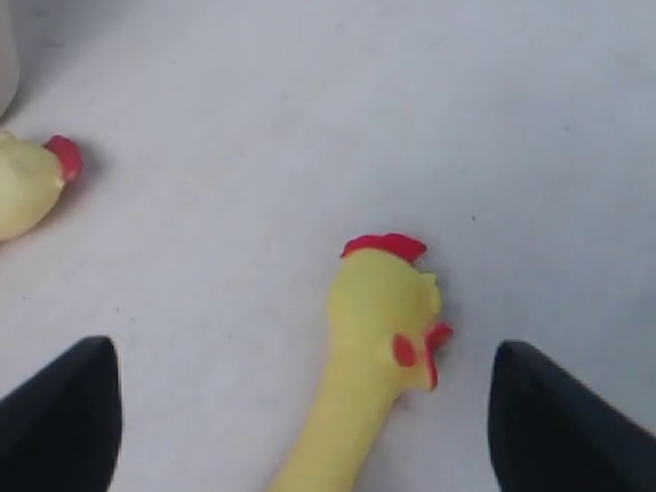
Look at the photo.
**Tell me which of point (266, 277) and point (60, 32) is more distant from the lens.**
Point (60, 32), it's more distant.

**Tell me the depth offset from point (553, 264) to point (184, 6).**
7 centimeters.

**Checking: how far is point (289, 102) from my camera right now?**
Roughly 38 centimeters.

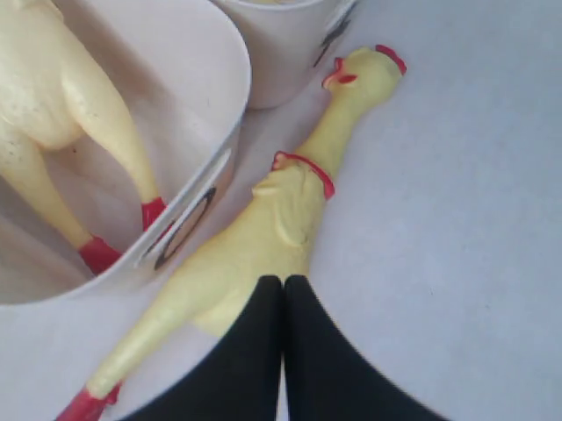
**Tell me which of point (434, 52) and point (192, 384) is more distant from the lens.**
Point (434, 52), it's more distant.

**Tell me the depth offset from point (22, 79) to point (419, 384).**
6 centimeters.

**Checking: how far is point (176, 277) from my camera right now?**
Roughly 24 centimeters.

